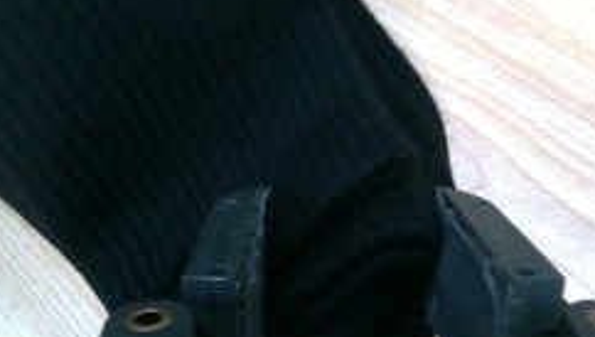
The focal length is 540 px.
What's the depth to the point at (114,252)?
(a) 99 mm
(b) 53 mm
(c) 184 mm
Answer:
a
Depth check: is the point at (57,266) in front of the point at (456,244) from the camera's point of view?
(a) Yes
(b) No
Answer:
b
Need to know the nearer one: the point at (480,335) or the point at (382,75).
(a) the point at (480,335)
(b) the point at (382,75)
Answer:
a
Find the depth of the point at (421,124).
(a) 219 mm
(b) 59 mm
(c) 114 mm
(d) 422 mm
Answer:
c
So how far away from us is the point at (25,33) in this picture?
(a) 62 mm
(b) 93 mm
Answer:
b
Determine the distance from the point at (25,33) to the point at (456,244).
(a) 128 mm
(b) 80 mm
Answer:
b
